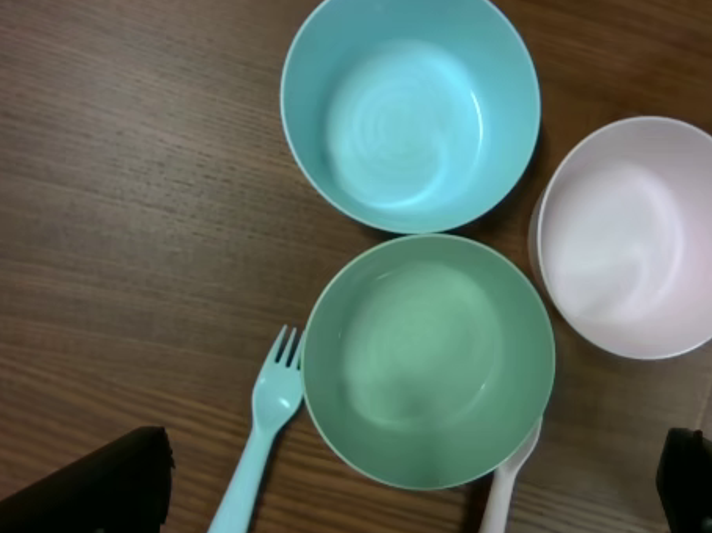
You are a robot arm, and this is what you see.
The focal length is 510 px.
How far is the white bowl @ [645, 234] from the end of the gripper fingers? Use centimeters. Use a full sentence. -> The white bowl lies roughly 24.6 centimetres from the fingertips.
